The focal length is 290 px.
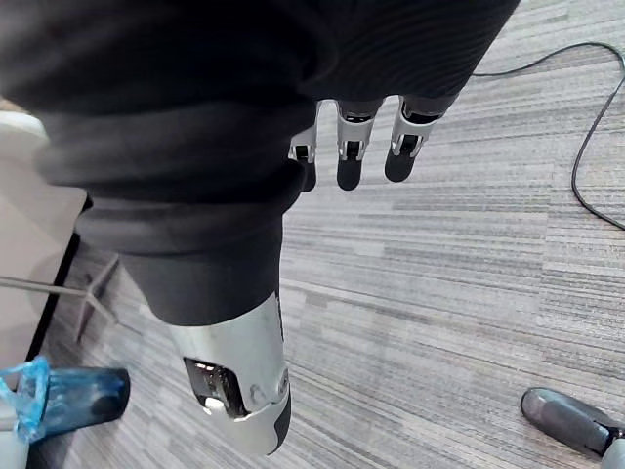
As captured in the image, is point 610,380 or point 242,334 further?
point 610,380

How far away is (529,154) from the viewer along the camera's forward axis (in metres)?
0.57

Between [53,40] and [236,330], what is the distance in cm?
5.9

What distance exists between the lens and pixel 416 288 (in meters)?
0.62

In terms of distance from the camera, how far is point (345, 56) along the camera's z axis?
6.3 centimetres

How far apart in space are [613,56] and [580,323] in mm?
506

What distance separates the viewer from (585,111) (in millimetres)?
537

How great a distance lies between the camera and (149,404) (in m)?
1.05

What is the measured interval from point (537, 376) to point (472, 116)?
0.53 m

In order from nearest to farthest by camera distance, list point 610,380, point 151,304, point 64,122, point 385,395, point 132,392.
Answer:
1. point 64,122
2. point 151,304
3. point 610,380
4. point 385,395
5. point 132,392

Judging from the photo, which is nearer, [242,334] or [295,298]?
[242,334]

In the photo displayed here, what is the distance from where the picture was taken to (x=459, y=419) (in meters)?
0.52

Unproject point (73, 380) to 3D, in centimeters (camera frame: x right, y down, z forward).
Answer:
(-78.4, 45.9, 99.3)

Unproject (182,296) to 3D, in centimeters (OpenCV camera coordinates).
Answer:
(-2.6, 1.1, 6.3)

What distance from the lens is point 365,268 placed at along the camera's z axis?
695 millimetres

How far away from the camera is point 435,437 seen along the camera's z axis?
53.3 cm

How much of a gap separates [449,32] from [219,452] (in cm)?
99.5

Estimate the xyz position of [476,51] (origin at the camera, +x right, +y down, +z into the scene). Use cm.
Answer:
(4.1, -4.6, 7.0)

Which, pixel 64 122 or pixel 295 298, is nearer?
pixel 64 122

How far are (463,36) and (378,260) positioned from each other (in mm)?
640

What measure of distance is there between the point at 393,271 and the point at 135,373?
1111mm

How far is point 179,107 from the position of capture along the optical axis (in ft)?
0.14

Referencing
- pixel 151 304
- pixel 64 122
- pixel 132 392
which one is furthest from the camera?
pixel 132 392
